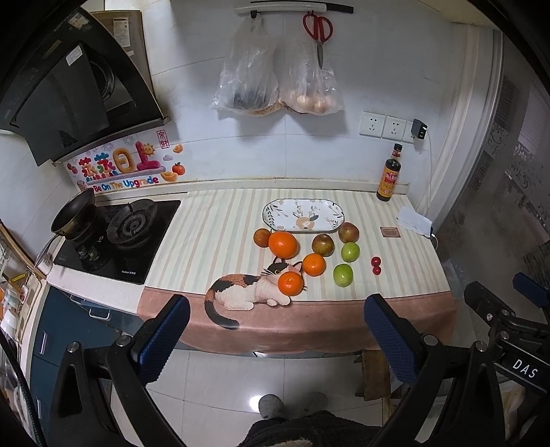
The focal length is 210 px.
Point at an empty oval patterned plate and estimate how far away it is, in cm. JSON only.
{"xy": [275, 213], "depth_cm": 72.4}
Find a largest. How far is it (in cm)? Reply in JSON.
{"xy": [283, 244], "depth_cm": 57.5}
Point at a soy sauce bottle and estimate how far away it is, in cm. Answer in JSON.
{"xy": [389, 174], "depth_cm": 68.0}
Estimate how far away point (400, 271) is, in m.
0.56
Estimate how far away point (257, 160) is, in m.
0.75
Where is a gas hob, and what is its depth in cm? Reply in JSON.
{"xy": [117, 237], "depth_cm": 64.4}
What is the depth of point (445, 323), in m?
0.46
